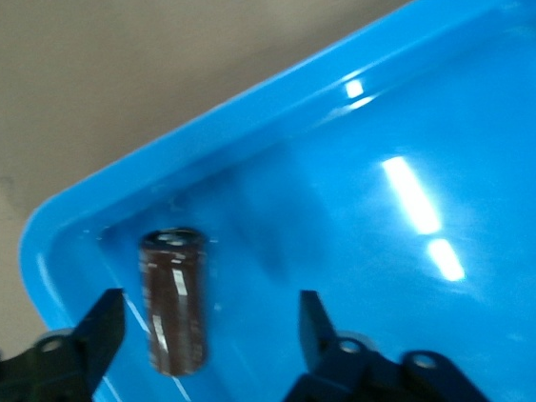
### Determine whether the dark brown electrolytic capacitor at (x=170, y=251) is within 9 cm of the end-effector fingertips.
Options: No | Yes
Yes

